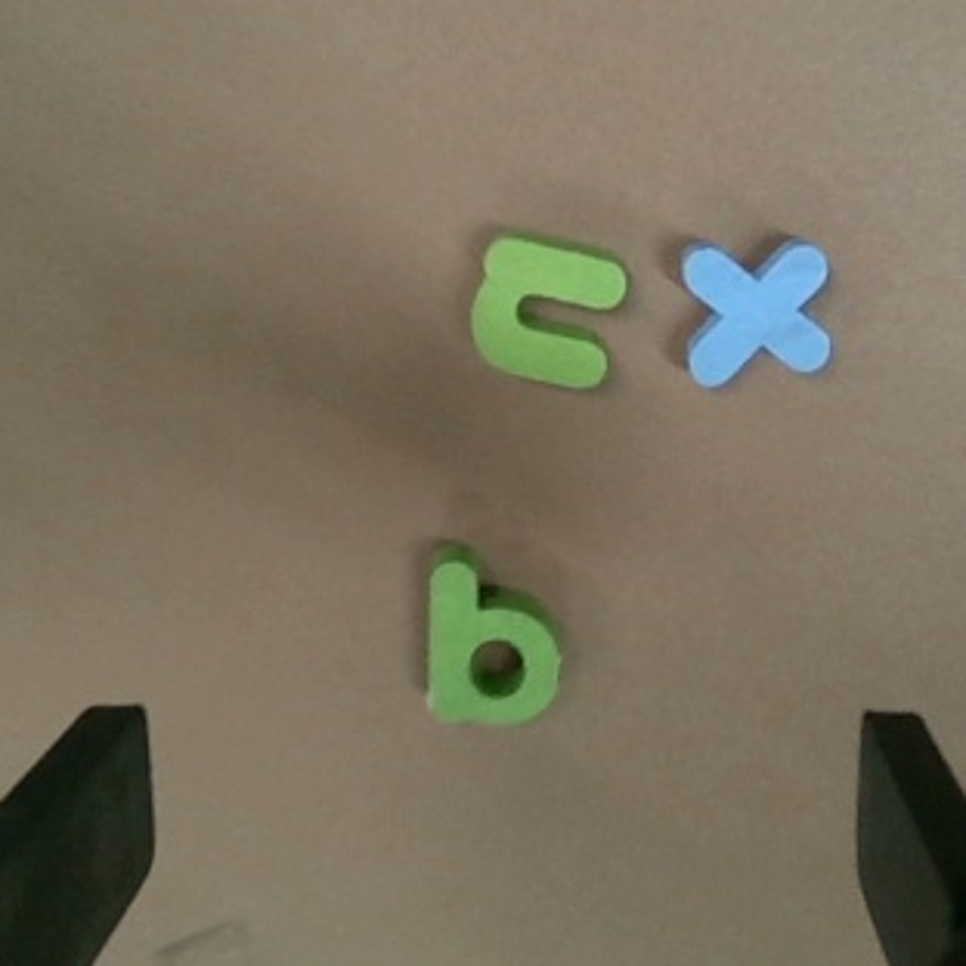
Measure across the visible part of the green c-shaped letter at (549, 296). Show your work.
Physical size ≈ 2.5 cm
Edges: (530, 380), (563, 241)
Size in pixels = √((563 − 530)² + (380 − 241)²) = 143 px
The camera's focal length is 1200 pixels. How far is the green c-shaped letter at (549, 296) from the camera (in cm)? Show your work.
Distance = focal length × physical size / size in pixels = 1200 × 2.5 / 143 = 21.0 cm
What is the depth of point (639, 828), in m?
0.24
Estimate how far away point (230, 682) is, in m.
0.23
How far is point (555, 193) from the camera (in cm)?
20.6
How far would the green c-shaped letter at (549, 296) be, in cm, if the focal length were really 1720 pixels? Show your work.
Distance = focal length × physical size / size in pixels = 1720 × 2.5 / 143 = 30.1 cm
